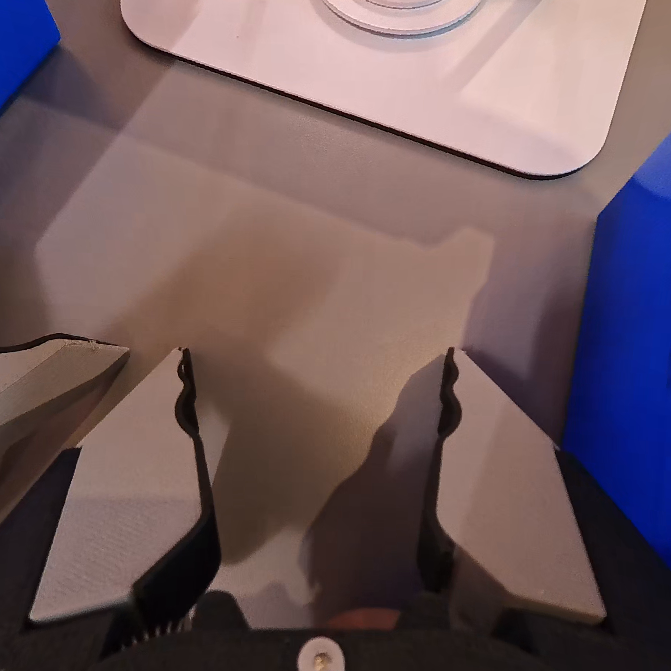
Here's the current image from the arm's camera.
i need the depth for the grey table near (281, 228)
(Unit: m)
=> 0.171
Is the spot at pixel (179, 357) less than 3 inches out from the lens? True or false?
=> false
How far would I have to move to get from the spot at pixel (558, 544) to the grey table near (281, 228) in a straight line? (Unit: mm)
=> 144
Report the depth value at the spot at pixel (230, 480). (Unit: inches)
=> 5.3
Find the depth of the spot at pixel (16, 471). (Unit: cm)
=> 13.1
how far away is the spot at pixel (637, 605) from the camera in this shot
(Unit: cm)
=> 5.7
